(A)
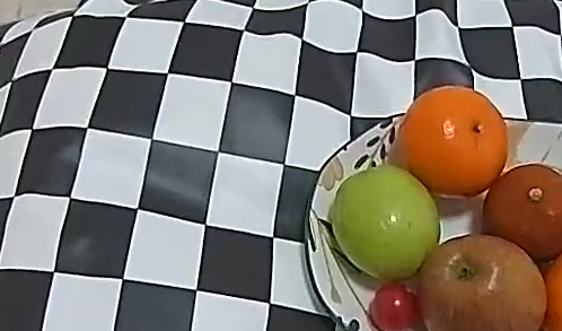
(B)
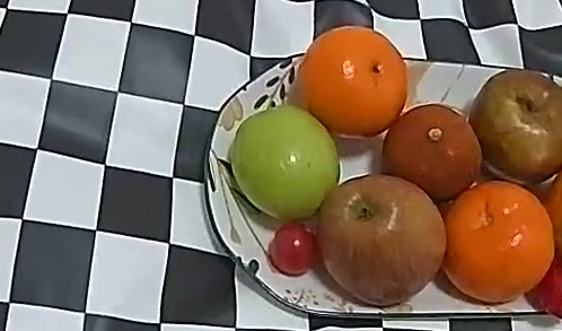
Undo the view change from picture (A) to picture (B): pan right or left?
left

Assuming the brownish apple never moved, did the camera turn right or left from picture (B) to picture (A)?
left

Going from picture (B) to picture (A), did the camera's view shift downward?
no

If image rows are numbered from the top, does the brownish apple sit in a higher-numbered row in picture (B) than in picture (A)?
no

